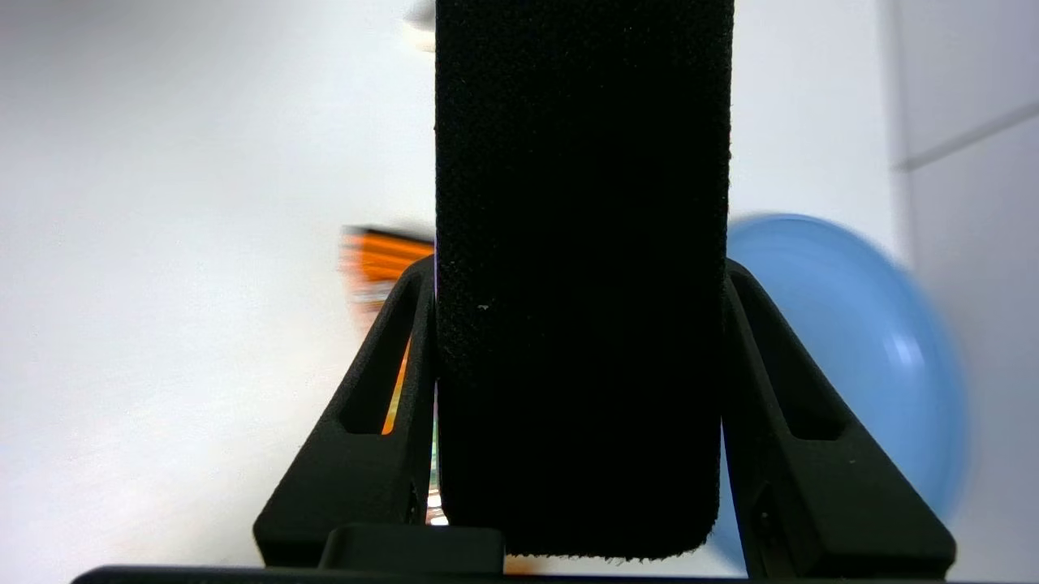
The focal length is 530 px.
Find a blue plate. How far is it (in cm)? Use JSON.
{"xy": [852, 348], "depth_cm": 32.9}
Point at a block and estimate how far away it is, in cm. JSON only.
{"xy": [580, 242], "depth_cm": 9.0}
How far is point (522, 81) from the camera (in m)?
0.088
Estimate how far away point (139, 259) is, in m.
0.236
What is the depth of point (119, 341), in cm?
22.7
